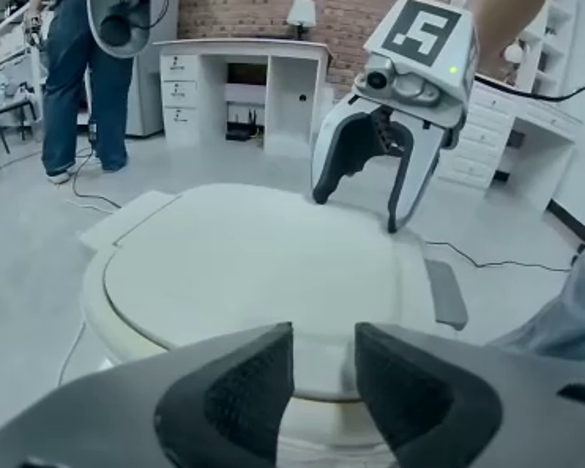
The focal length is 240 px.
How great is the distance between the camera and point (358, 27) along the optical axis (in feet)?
4.612

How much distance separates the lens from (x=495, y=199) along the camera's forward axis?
1.300 m

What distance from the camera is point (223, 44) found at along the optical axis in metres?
1.218

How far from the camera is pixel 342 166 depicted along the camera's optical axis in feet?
0.801

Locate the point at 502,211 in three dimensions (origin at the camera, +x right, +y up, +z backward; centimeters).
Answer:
(129.3, 10.6, -114.8)

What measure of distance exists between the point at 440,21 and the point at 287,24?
2065 millimetres

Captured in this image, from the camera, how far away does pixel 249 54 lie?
1.240m

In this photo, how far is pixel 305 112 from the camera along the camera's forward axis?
177.4cm

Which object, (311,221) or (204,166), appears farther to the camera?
(204,166)

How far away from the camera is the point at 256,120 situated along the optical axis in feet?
6.482

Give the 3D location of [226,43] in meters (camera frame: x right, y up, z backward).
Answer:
(-0.448, 1.177, -1.206)

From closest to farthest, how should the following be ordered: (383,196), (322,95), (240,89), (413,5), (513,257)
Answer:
(413,5), (513,257), (383,196), (322,95), (240,89)

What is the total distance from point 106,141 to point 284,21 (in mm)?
1586

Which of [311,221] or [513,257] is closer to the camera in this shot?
[311,221]

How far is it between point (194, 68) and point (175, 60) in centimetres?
16.4

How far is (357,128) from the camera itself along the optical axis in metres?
0.218

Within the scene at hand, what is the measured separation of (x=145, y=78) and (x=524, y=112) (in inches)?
106.16

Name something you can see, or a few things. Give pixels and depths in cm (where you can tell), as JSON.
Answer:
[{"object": "white desk", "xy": [235, 92], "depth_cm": 180.6}, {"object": "backpack", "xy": [93, 5]}, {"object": "lamp", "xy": [300, 14], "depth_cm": 127.9}]
